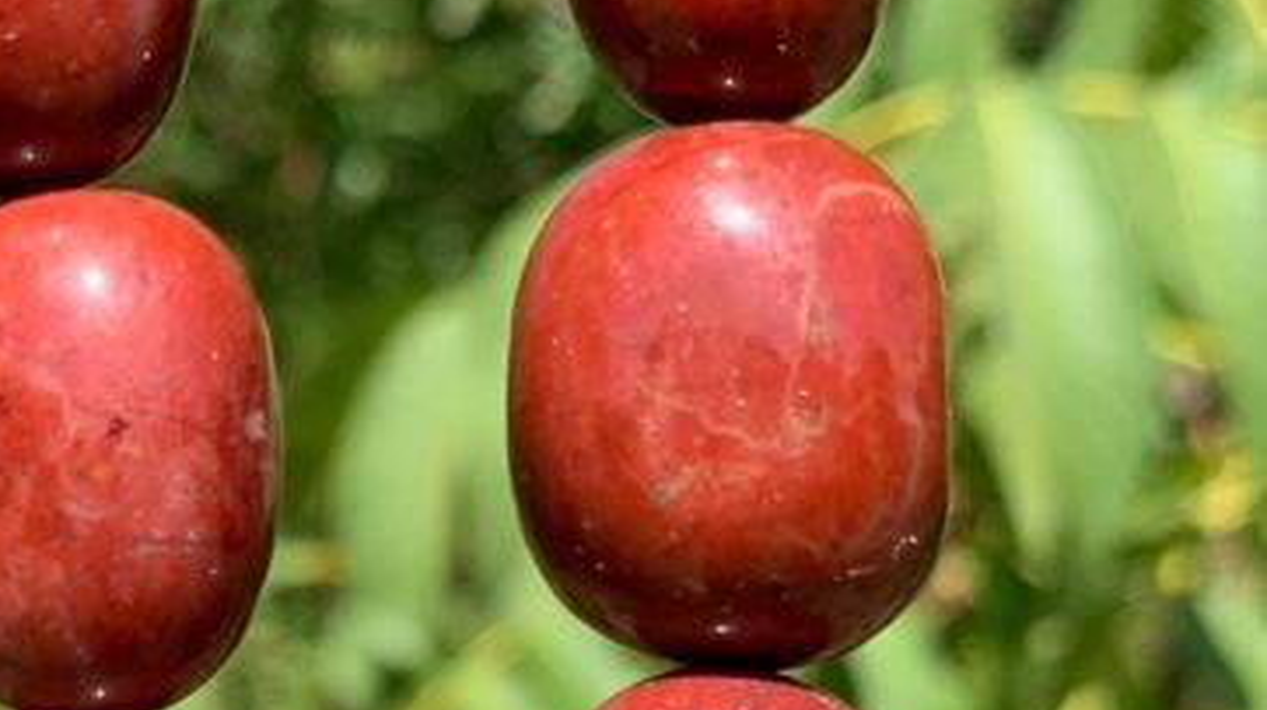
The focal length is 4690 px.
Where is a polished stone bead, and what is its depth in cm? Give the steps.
Pixel: (733, 393)
Opposite edges: (726, 127), (740, 659)
Span in the image = √((740 - 726)² + (659 - 127)²) = 532 px
Real span ≈ 2.0 cm
Distance = focal length × real span / span in the image = 4690 × 2.0 / 532 = 17.6 cm
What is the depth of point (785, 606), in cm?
17.9
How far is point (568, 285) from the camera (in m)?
0.178
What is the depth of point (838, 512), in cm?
17.7
